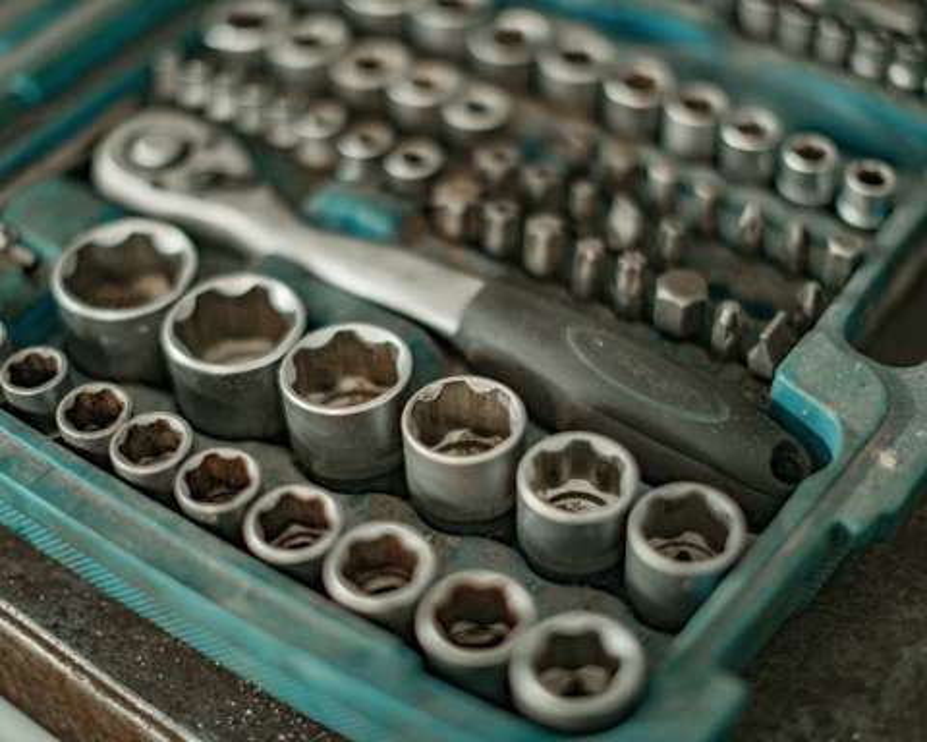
Before I do anything, I need to know how wide the socket opening @ 462,420 is. Report lengths in cm. -> Approx. 1.9 cm
Distance of the socket opening @ 462,420 relative to the black rubber grip on handle @ 630,399 (cm)? -> Approx. 3.2 cm
How long is the ratchet wrench, measured along its longest visible side (cm)? -> Approx. 14.7 cm
